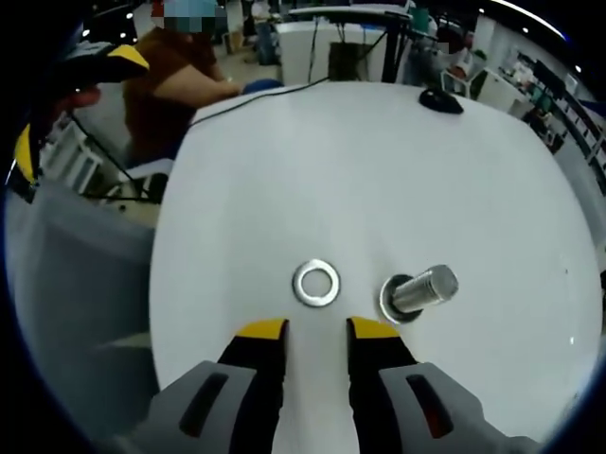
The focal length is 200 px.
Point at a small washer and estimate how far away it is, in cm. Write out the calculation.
Location: (314, 265)
Edge pixels: (293, 283), (339, 283)
Apparent span = 339 - 293 = 46 px
Real span ≈ 3.5 cm
Distance from the camera = focal length × real span / apparent span = 200 × 3.5 / 46 = 15.2 cm
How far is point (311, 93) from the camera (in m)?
0.290
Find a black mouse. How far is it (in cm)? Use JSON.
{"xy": [436, 99], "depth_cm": 25.1}
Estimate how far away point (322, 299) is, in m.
0.140
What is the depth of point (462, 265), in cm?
14.4
